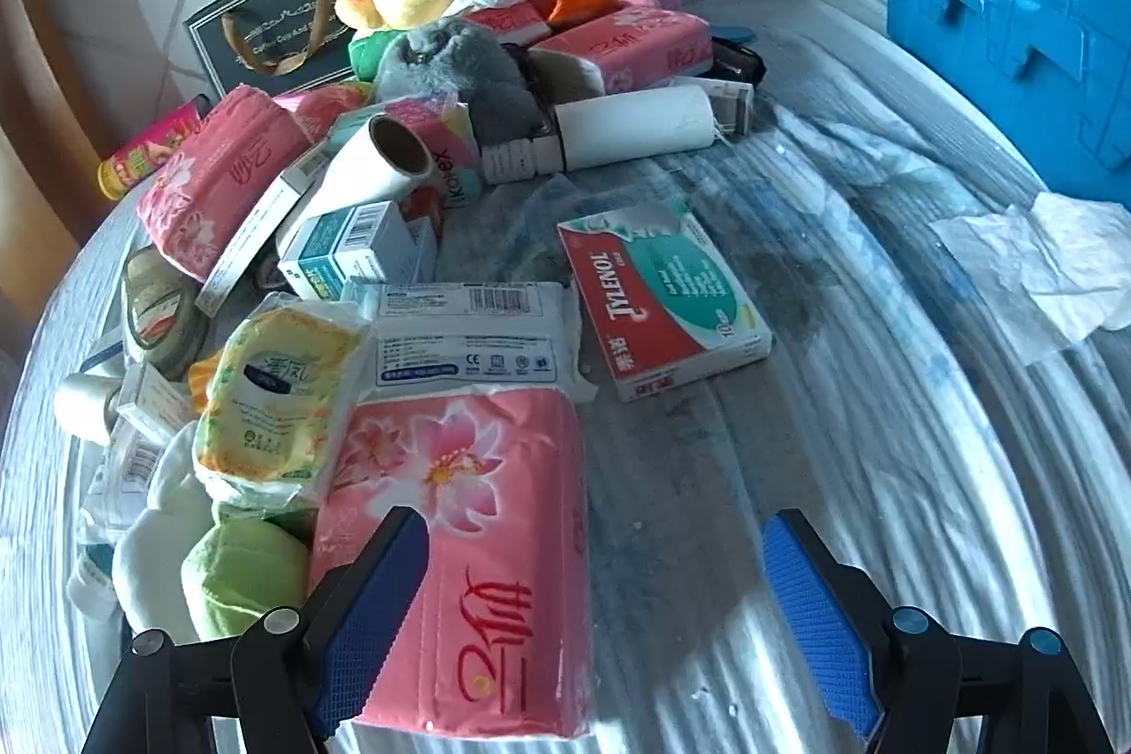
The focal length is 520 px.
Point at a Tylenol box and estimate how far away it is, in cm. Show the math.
Location: (661, 303)
Edge pixels: (587, 317), (730, 268)
Span in the image = sqrt((730 - 587)^2 + (317 - 268)^2) = 151 px
Actual span ≈ 7.0 cm
Distance from the camera = focal length * actual span / span in the image = 520 * 7.0 / 151 = 24.1 cm
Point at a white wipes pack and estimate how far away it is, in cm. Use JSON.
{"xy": [473, 328], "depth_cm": 21.0}
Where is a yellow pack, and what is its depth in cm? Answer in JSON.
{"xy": [280, 396], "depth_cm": 16.0}
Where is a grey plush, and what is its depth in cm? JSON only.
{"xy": [457, 69], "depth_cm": 25.6}
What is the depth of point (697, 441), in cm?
20.4
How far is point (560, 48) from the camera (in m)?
0.321
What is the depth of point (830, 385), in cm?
21.2
